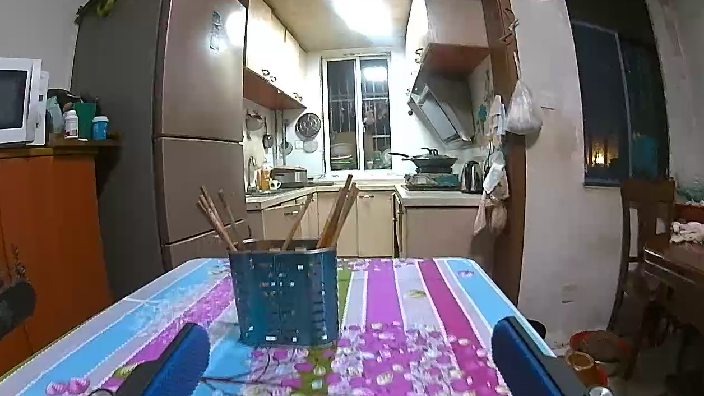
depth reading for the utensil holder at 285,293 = 44.2 cm
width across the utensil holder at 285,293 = 14.2 cm
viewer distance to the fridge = 91.2 cm
